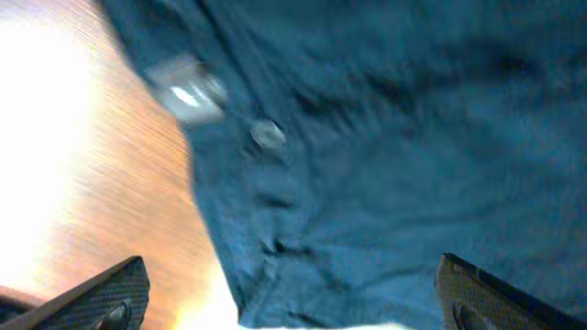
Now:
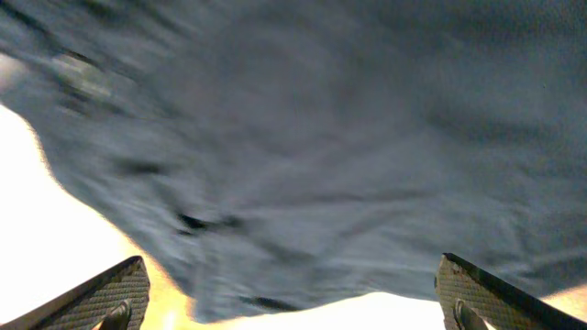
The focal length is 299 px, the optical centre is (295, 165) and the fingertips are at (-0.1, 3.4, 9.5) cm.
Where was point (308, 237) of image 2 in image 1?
[356, 272]
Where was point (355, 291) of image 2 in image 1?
[372, 320]
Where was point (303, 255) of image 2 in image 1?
[346, 285]
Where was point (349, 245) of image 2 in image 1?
[385, 283]
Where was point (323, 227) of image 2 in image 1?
[370, 266]
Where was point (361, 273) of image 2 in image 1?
[384, 306]
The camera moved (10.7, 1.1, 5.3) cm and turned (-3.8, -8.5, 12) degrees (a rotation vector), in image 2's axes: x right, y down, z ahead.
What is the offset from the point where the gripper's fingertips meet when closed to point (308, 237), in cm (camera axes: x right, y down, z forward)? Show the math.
In image 1: (356, 272)
Lens distortion: small
Corrected for the turn = (356, 272) rotated by (3.8, 8.5, -12) degrees = (422, 235)
Disparity in x = 422 - 308 = 114 px
Pixels from centre = 422 - 295 = 127 px
Depth = (focal length * move right - pixels from centre * move ahead) / disparity = (299 * 10.7 - 127 * 5.3) / 114 = (3199.3 - 673.1) / 114 = 2526.2 / 114 = 22.2 cm
Right of the camera = (x - centre x) * depth / focal length = (308 - 295) * 22.2 / 299 = 1.0 cm
Down from the camera = (y - centre y) * depth / focal length = (237 - 165) * 22.2 / 299 = 5.3 cm
From the fingertips = (right, down, depth) - fingertips = (1.0, 5.3, 22.2) - (-0.1, 3.4, 9.5) = (1.1, 1.9, 12.7) cm
Would closing now pinch that exact spot? no
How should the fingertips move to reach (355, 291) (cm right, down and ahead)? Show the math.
In image 1: (372, 320)
Lens distortion: small
Corrected for the turn = (372, 320) rotated by (3.8, 8.5, -12) degrees = (448, 280)
Disparity in x = 448 - 355 = 93 px
Pixels from centre = 448 - 295 = 153 px
Depth = (focal length * move right - pixels from centre * move ahead) / disparity = (299 * 10.7 - 153 * 5.3) / 93 = (3199.3 - 810.9) / 93 = 2388.4 / 93 = 25.7 cm
Right of the camera = (x - centre x) * depth / focal length = (355 - 295) * 25.7 / 299 = 5.2 cm
Down from the camera = (y - centre y) * depth / focal length = (291 - 165) * 25.7 / 299 = 10.8 cm
From the fingertips = (right, down, depth) - fingertips = (5.2, 10.8, 25.7) - (-0.1, 3.4, 9.5) = (5.3, 7.4, 16.2) cm
Would closing now pinch that exact spot? no
